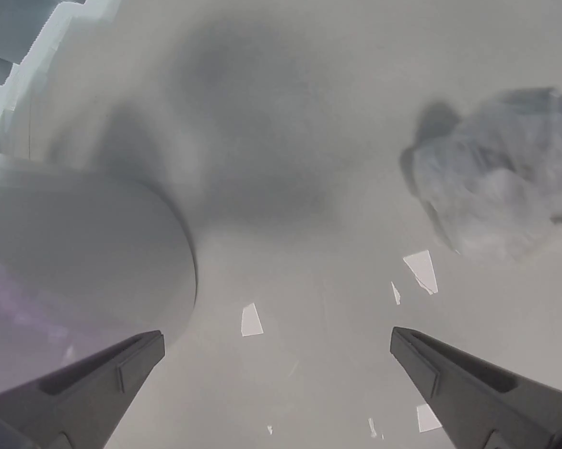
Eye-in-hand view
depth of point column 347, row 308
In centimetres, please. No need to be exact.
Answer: 19 cm
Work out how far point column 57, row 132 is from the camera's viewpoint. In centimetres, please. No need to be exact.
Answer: 27 cm
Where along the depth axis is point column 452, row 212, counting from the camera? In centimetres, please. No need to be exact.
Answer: 15 cm
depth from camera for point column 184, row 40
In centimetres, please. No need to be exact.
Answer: 21 cm
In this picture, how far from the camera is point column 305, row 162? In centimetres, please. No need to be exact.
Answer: 19 cm
